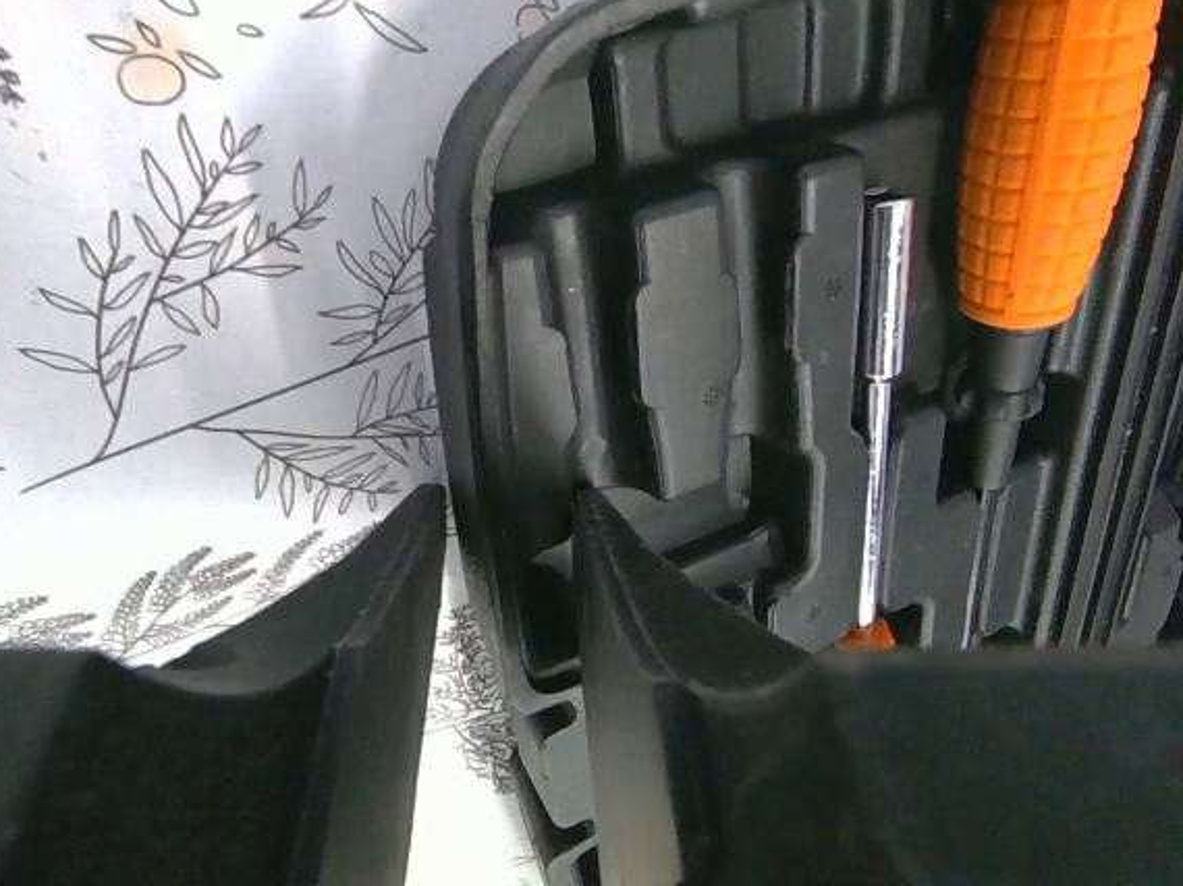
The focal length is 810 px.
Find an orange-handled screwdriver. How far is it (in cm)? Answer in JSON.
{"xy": [1074, 25], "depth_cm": 12.7}
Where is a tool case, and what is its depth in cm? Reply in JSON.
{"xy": [658, 169], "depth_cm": 12.7}
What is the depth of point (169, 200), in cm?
11.3
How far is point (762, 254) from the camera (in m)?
0.133
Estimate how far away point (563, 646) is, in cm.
14.5
